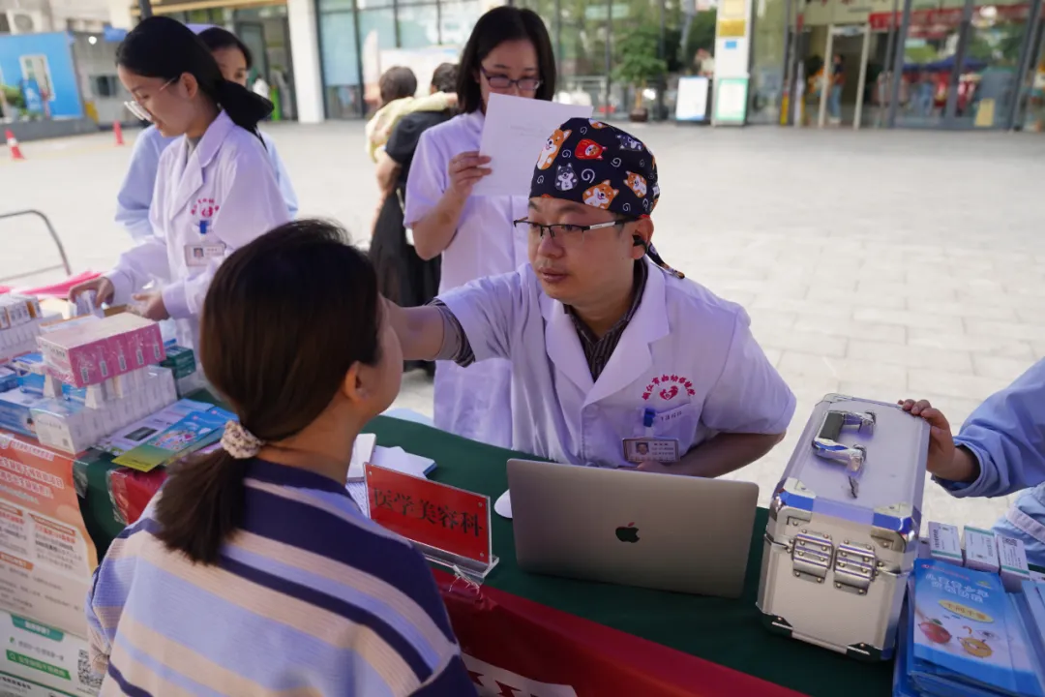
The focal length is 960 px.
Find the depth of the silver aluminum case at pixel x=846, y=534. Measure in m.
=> About 1.116 m
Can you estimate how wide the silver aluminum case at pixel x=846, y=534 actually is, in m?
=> About 0.181 m
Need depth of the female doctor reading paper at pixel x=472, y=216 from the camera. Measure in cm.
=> About 214.1 cm
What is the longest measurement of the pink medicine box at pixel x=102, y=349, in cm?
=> About 20.4 cm
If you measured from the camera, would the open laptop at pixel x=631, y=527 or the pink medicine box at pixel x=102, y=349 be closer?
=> The open laptop
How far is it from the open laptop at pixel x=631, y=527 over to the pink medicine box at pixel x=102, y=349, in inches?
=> About 37.7 in
